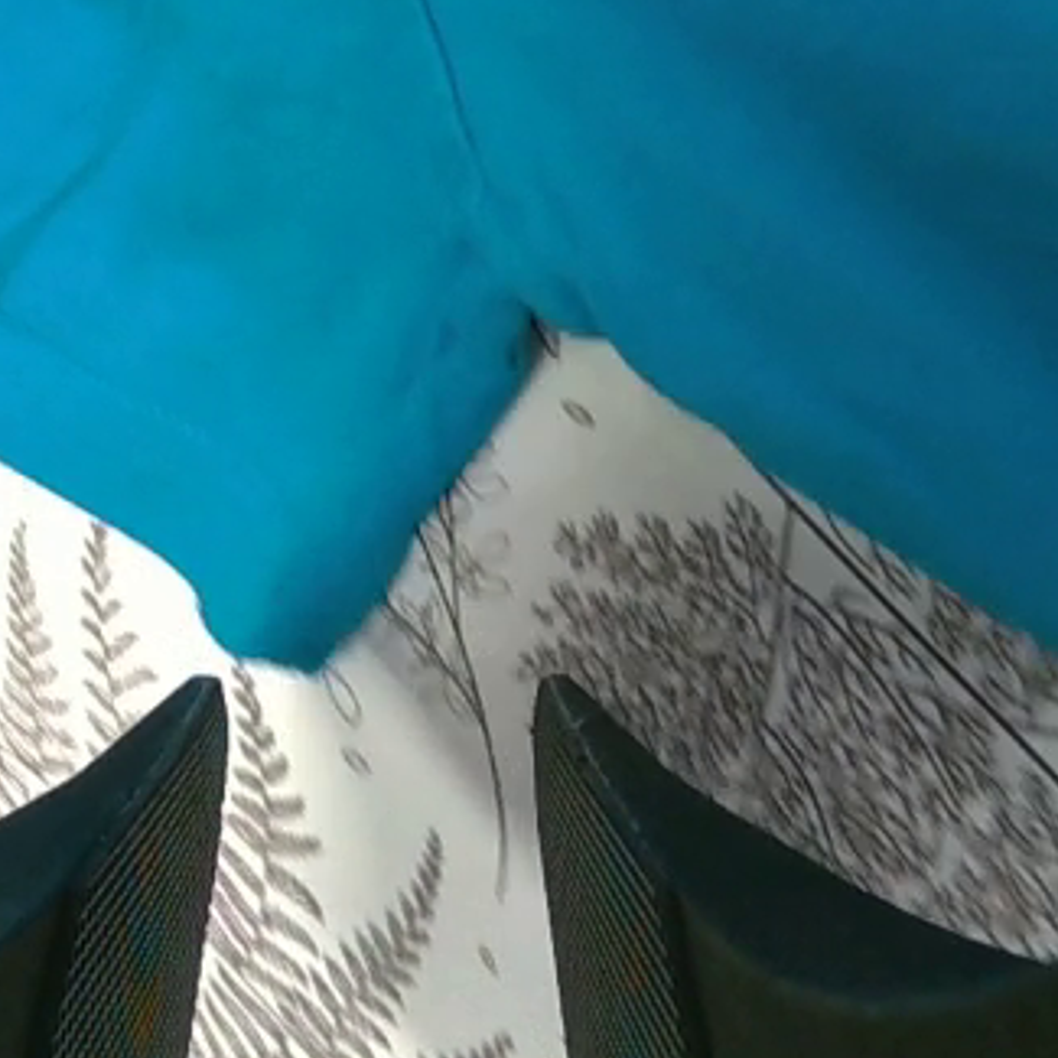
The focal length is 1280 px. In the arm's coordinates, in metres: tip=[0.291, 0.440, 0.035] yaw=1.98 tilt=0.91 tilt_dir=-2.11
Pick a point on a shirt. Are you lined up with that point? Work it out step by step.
Shirt: pixel (649, 69)
Where the gripper would land if it went straight down: (454, 675)
Offset right in the picture: about 0.034 m
Offset up in the picture: about 0.067 m
Picture right, in the arm's axes = (cos(yaw), sin(yaw)) = (cos(1.98), sin(1.98)) = (-0.398, 0.917)
Picture up, in the arm's axes = (-sin(yaw), cos(yaw)) = (-0.917, -0.398)
Move = offset right * picture right + offset up * picture up = 0.034 * (-0.398, 0.917) + 0.067 * (-0.917, -0.398) = (-0.075, 0.005) m
Target = tip + move = (0.291, 0.440) + (-0.075, 0.005) = (0.216, 0.445) m
Distance to move = sqrt((-0.075)^2 + 0.005^2) = 0.075 m
Lined up (within 0.02 m)? 0.075 >= 0.02, so no
